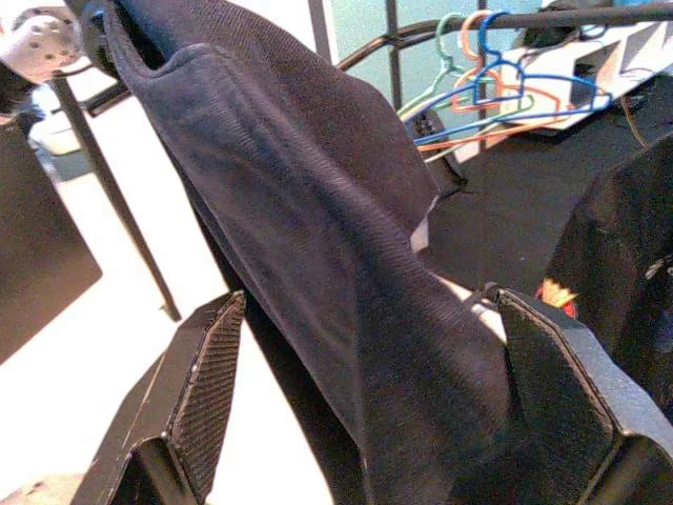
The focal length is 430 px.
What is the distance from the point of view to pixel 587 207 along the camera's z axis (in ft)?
1.415

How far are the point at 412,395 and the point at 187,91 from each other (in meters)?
0.100

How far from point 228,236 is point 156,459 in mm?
73

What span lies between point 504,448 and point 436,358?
0.025 metres

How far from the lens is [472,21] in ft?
2.010

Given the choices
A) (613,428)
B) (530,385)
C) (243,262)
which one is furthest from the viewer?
(243,262)

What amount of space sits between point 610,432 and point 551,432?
1.7 cm

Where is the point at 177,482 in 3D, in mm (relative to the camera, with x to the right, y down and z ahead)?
(-26, 39, 69)

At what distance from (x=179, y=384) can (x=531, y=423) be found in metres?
0.072

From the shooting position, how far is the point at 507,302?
104 mm

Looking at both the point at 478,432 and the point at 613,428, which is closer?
the point at 613,428

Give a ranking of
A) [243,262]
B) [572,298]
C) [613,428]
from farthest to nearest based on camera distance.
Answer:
[572,298] → [243,262] → [613,428]

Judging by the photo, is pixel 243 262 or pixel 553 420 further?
pixel 243 262

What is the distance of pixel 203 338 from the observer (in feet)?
0.278

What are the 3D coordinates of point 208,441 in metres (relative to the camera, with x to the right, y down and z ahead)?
(-0.024, 0.036, 0.078)

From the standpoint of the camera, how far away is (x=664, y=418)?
67mm

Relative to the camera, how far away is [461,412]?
0.095m

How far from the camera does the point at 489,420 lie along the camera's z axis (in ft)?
0.305

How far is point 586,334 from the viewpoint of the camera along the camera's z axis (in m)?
0.085

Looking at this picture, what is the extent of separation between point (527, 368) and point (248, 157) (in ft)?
0.270

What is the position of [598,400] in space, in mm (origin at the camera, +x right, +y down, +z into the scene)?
(44, 25, 70)

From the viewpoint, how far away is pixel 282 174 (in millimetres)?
99
